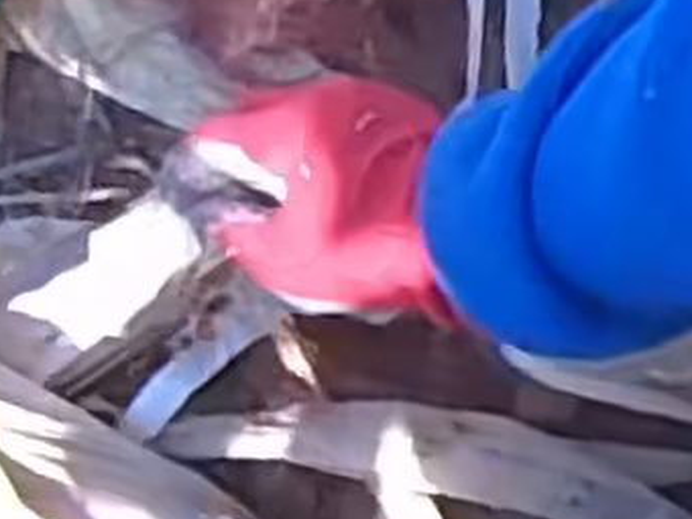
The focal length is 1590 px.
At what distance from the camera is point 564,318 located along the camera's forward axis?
48.0 cm

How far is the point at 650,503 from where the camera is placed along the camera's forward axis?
648 mm

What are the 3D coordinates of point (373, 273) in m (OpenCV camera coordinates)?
(0.008, 0.005, 0.518)

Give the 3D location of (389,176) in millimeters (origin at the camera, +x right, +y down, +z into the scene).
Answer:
(14, -27, 524)

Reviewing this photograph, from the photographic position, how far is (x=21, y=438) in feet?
1.945

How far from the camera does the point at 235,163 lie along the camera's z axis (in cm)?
55.0

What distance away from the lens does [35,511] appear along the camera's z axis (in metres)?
0.585

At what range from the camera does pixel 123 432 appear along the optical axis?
0.628 metres

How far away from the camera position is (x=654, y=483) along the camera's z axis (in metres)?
0.665

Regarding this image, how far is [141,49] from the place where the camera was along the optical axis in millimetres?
662

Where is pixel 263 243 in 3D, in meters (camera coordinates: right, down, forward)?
(-0.028, -0.005, 0.536)

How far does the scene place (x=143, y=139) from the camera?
68.7cm
